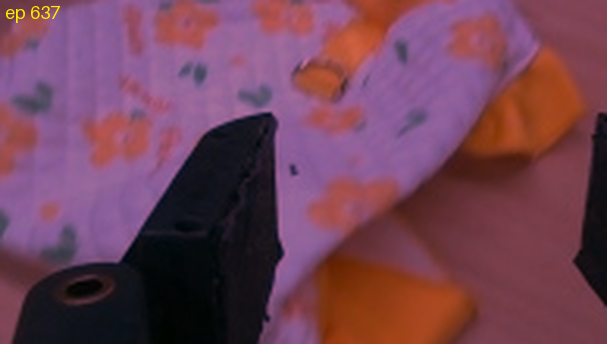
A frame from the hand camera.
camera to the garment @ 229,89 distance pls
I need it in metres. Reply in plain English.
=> Roughly 0.296m from the viewpoint.
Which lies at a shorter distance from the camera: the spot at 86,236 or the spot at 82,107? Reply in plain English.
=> Should be the spot at 86,236.
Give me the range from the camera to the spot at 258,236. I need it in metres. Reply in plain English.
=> It's 0.088m away.
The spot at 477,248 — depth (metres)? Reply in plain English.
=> That's 0.251m.
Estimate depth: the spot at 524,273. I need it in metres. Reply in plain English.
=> Estimated at 0.242m.
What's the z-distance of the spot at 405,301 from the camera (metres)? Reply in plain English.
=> Close to 0.230m.
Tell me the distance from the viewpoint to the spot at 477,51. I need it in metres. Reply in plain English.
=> The spot at 477,51 sits about 0.260m away.
